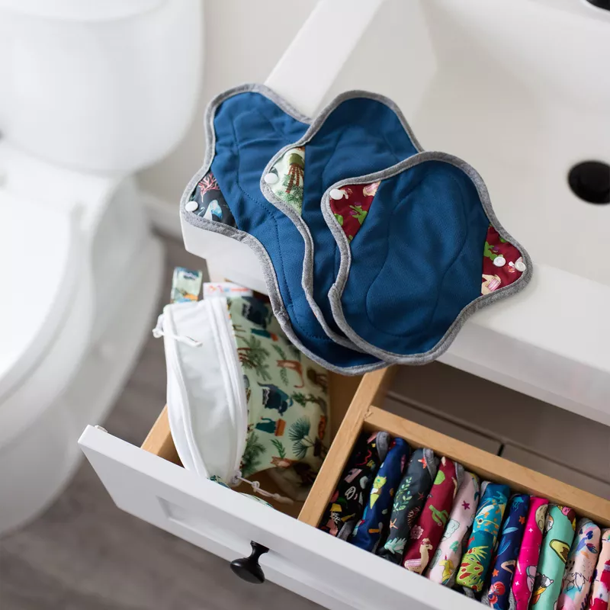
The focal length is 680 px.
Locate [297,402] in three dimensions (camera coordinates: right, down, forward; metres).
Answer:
(-0.01, 0.11, 0.78)

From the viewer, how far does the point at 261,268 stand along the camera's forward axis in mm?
616

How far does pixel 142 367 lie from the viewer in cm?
129

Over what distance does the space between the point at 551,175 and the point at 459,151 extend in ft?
0.34

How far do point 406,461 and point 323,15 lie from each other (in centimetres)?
47

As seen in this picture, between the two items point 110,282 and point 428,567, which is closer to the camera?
point 428,567

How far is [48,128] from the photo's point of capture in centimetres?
91

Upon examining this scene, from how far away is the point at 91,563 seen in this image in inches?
44.4

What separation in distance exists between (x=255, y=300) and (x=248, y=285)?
95 mm

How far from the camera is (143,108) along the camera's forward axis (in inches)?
34.8

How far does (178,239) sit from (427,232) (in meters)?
0.93

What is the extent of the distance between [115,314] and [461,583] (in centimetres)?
84

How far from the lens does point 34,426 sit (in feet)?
3.43

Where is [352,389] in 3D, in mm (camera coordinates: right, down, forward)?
(62, 109, 876)

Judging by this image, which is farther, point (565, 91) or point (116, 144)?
point (116, 144)

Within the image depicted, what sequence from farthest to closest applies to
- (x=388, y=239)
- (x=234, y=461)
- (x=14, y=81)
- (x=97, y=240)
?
(x=97, y=240), (x=14, y=81), (x=234, y=461), (x=388, y=239)

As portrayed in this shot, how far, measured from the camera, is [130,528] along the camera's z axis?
1.15 meters

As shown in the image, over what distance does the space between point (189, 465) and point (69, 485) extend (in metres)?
0.62

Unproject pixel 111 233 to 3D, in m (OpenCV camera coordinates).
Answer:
(-0.34, -0.13, 1.19)

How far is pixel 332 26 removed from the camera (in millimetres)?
686

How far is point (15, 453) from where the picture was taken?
1039mm

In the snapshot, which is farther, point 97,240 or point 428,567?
point 97,240

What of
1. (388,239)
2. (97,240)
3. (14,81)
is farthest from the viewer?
(97,240)
